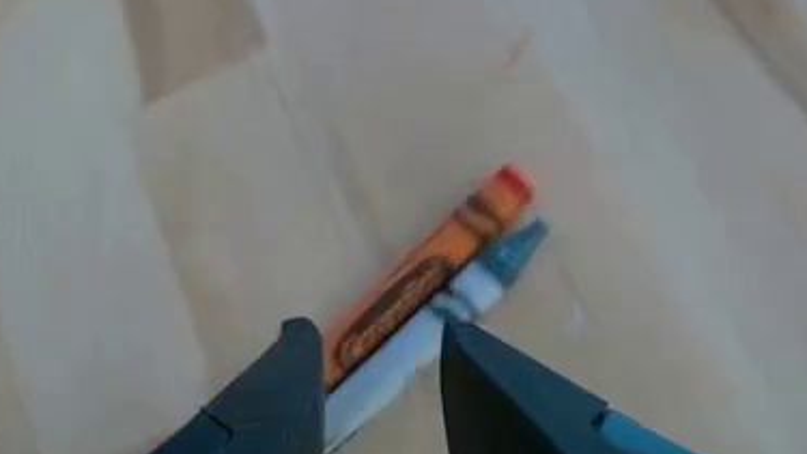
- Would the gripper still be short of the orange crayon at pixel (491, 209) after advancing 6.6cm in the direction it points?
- No
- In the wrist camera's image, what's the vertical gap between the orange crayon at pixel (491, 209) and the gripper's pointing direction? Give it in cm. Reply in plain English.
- To line the gripper up with the orange crayon at pixel (491, 209) in its own frame, it must move 1.4cm up.
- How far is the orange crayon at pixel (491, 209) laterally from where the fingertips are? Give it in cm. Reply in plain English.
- To be in line with the orange crayon at pixel (491, 209), the fingertips should slide 2.0cm right.
